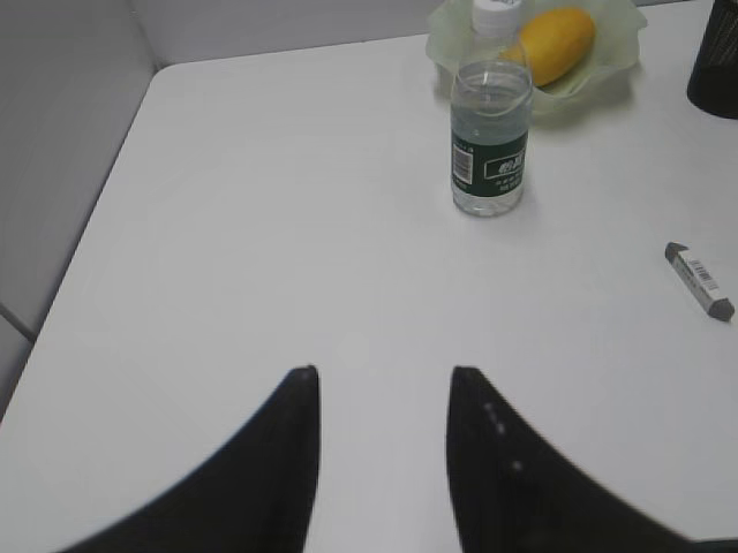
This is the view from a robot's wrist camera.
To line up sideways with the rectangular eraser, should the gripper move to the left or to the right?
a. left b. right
b
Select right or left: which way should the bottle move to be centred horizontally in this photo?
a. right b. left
b
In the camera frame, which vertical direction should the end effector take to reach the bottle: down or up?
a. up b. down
a
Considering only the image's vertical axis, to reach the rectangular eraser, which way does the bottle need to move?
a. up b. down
b
